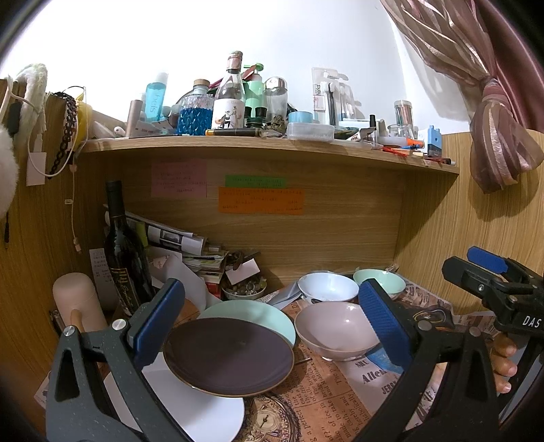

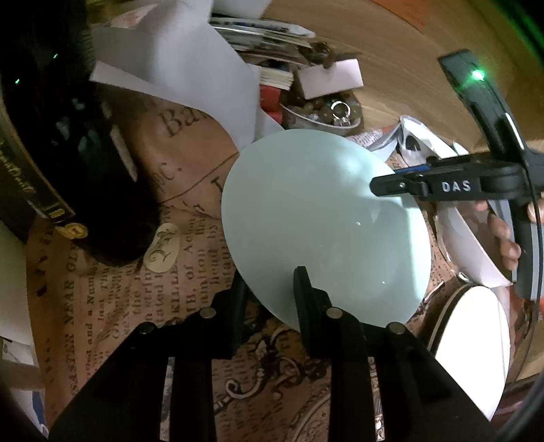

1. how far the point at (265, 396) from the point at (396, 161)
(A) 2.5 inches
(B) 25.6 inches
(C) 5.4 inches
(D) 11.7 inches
(D) 11.7 inches
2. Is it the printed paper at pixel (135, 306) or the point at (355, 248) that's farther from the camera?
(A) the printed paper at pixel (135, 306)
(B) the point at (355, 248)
(B) the point at (355, 248)
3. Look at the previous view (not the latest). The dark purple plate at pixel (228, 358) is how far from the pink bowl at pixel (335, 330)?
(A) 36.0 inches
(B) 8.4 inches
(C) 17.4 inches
(B) 8.4 inches
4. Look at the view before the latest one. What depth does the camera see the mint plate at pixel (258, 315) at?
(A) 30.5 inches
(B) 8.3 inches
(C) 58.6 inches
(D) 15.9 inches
(D) 15.9 inches
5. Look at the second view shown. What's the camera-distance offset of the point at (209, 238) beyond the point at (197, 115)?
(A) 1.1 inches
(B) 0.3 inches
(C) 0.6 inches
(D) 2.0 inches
(A) 1.1 inches
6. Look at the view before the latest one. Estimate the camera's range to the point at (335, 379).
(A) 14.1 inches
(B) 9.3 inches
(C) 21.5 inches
(B) 9.3 inches
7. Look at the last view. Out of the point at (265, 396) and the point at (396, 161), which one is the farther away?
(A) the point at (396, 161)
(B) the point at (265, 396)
(A) the point at (396, 161)
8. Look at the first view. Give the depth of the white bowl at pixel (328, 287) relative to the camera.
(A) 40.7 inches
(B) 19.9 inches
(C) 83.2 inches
(B) 19.9 inches
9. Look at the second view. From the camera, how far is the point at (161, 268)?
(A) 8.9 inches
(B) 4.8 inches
(B) 4.8 inches
